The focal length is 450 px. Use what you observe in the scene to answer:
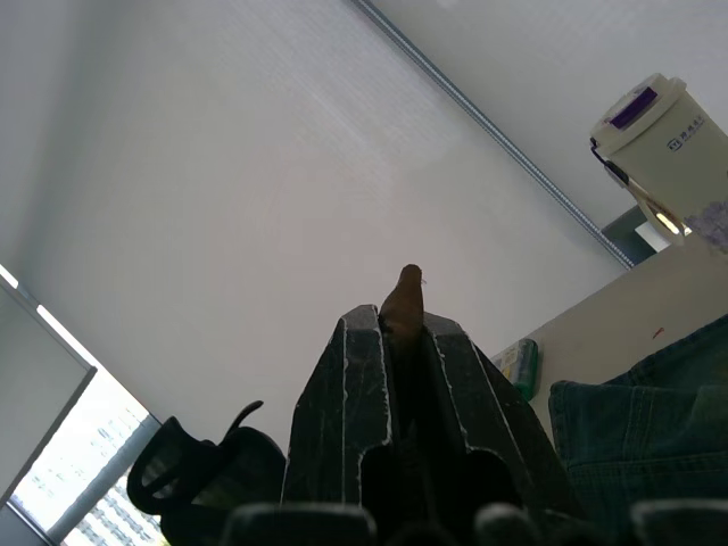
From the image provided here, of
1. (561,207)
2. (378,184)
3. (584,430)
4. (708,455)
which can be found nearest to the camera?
(708,455)

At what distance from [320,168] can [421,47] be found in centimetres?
31.5

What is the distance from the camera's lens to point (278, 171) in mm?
1002

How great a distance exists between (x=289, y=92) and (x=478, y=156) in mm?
414

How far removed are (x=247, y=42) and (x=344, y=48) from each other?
0.716ft

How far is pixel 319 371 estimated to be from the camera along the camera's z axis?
6.9 cm

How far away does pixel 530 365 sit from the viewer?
580 mm

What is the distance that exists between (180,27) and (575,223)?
2.993 feet

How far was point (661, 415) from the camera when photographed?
0.280 metres

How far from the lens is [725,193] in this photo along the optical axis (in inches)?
15.32

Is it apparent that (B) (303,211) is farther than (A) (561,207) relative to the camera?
Yes

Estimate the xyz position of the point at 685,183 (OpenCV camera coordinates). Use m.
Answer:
(0.295, -0.082, 0.402)

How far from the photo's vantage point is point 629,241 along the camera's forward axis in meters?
0.749

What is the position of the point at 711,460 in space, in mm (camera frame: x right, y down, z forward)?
(189, 102, 239)

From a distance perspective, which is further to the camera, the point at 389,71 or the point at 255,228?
the point at 255,228

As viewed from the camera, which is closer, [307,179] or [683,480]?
[683,480]

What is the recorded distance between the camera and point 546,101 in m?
0.735

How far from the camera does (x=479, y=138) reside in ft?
2.677

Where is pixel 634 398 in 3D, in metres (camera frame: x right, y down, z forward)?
(0.186, 0.087, 0.303)

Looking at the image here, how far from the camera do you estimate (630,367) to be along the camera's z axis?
40.3 centimetres

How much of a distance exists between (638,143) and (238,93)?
32.14 inches

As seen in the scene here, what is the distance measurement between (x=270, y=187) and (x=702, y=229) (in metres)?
0.829

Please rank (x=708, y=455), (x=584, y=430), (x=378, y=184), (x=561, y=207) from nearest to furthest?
(x=708, y=455)
(x=584, y=430)
(x=561, y=207)
(x=378, y=184)
